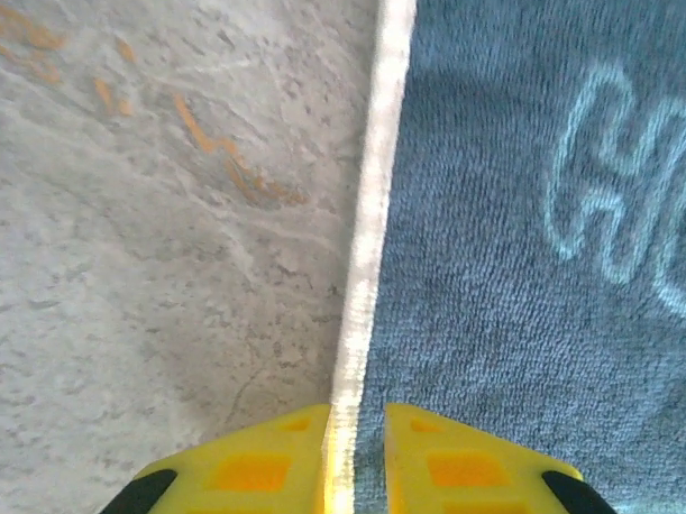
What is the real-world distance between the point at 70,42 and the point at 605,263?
0.427 ft

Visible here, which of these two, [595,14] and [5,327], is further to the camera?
[595,14]

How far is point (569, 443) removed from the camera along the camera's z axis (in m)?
0.113

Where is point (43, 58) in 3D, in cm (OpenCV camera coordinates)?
(-5.6, -3.7, 8.4)

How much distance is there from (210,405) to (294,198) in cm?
4.9

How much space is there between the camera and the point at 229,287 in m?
0.095

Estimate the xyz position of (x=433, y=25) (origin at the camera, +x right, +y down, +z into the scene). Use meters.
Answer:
(0.021, -0.053, 0.099)

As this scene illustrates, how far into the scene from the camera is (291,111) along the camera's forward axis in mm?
94

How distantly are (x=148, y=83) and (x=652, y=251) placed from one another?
0.127 meters

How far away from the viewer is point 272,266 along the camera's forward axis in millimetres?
96

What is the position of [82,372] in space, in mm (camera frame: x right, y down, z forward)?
(-53, 23, 90)

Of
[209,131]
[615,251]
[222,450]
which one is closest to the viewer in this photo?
[222,450]

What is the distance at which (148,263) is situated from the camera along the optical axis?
0.091 metres

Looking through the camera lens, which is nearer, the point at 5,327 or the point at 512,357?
the point at 5,327

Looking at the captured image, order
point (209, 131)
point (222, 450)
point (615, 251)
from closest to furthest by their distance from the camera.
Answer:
1. point (222, 450)
2. point (209, 131)
3. point (615, 251)

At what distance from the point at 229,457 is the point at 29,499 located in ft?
0.173

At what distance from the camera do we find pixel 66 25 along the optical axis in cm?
8.4

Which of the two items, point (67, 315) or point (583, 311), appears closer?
point (67, 315)

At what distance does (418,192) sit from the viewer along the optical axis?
102mm

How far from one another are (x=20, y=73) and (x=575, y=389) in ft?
0.462

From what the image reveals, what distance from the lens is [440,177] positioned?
4.05 inches

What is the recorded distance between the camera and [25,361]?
8.7 cm
